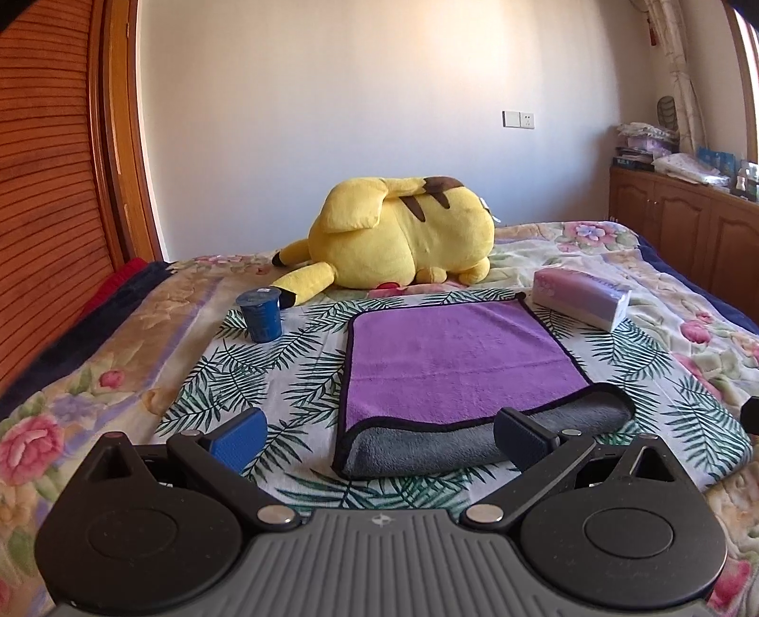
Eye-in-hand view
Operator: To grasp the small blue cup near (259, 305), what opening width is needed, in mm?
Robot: 54
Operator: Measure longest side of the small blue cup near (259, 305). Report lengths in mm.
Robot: 81
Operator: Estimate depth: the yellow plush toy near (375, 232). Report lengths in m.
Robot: 0.656
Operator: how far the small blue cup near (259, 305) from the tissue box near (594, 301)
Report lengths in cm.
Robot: 49.3
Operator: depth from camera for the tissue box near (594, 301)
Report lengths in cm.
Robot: 46.7
